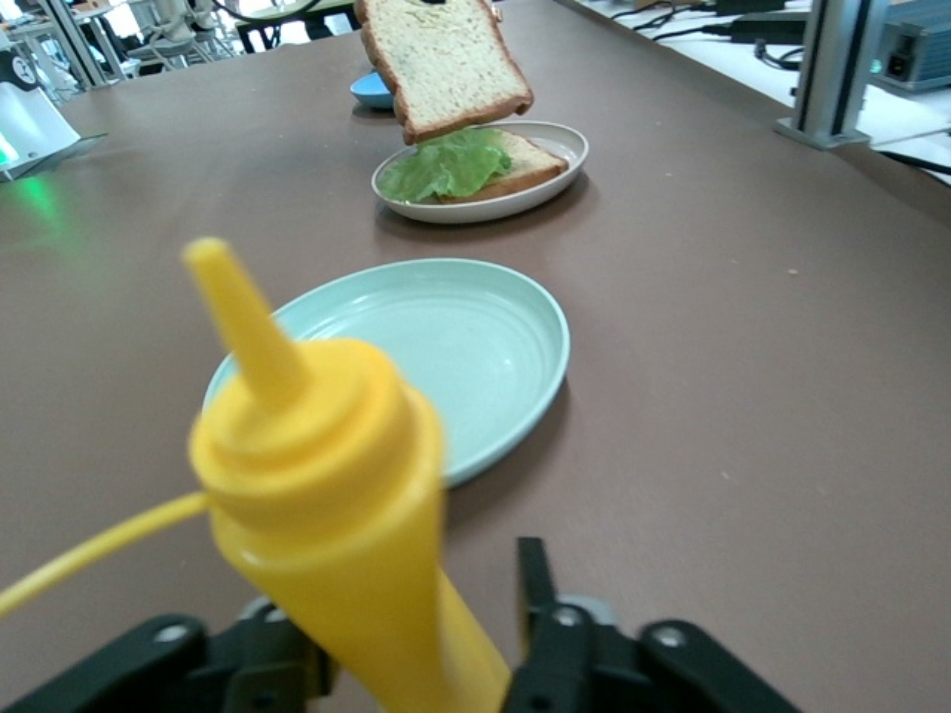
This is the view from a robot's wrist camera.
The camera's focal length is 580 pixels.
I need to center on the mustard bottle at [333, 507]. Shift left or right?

left

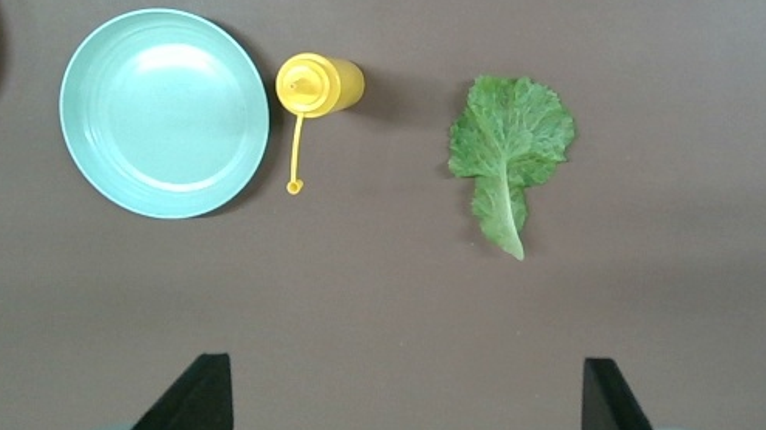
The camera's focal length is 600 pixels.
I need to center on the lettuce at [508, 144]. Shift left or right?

right

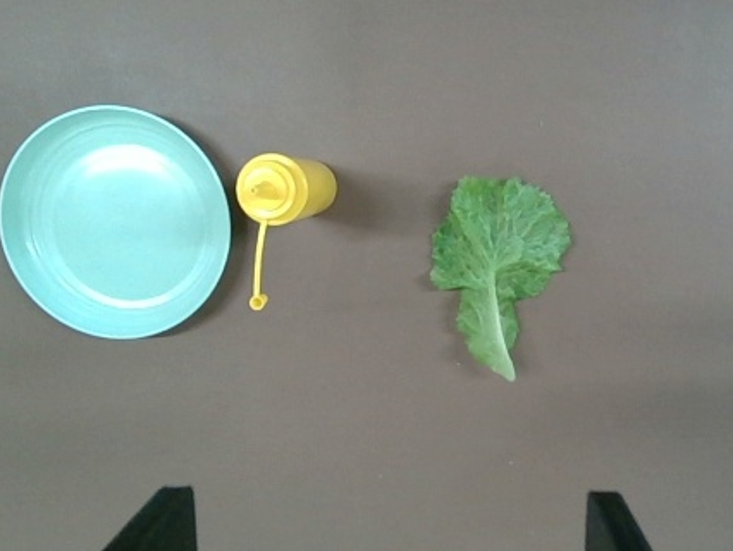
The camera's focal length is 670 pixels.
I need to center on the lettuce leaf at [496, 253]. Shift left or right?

right

